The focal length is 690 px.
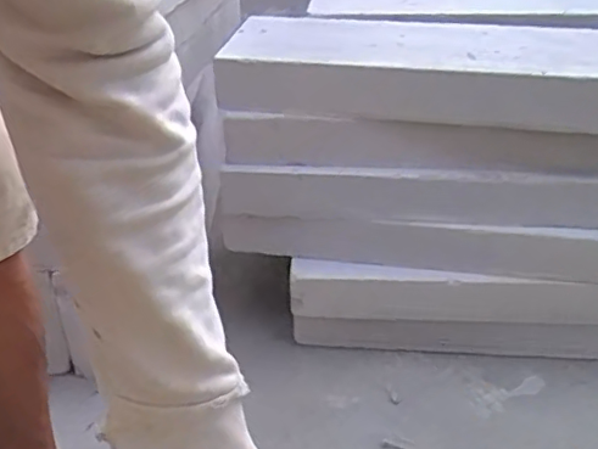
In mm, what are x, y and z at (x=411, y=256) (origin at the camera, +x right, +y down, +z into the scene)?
(159, 45, 987)

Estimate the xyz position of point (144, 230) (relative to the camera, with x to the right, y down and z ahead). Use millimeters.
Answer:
(-83, 3, 371)

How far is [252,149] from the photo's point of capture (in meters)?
1.051

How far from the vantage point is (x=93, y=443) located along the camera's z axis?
1.018 metres

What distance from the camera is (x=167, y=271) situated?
1.260 ft

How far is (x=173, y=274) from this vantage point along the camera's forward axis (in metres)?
0.387

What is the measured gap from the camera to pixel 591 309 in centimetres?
104.6

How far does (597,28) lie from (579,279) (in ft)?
1.197

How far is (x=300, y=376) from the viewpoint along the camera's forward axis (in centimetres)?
105.3

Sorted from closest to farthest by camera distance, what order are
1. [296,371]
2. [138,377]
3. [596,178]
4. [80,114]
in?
1. [80,114]
2. [138,377]
3. [596,178]
4. [296,371]

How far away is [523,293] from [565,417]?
0.615 ft

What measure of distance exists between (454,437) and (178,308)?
26.58 inches

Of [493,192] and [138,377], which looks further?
[493,192]

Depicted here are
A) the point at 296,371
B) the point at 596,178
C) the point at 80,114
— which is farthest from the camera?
the point at 296,371

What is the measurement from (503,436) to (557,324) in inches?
8.06

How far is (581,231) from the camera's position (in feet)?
3.265

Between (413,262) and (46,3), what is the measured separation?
0.766 meters

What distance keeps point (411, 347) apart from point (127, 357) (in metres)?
0.739

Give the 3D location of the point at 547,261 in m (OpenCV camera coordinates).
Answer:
(0.362, 0.053, 1.015)

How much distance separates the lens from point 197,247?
0.404m

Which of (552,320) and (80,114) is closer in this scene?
(80,114)

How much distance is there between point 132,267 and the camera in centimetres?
37.0

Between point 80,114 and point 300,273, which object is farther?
point 300,273
